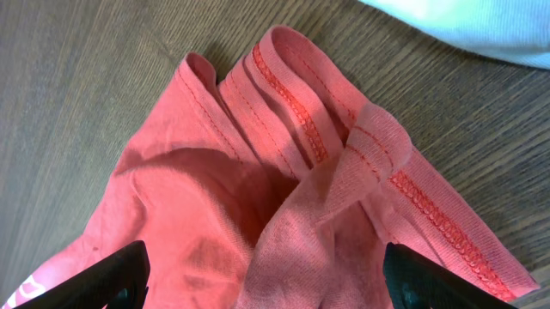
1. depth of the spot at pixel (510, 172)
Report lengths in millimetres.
97
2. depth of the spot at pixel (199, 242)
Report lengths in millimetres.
149
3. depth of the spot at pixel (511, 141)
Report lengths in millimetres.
96
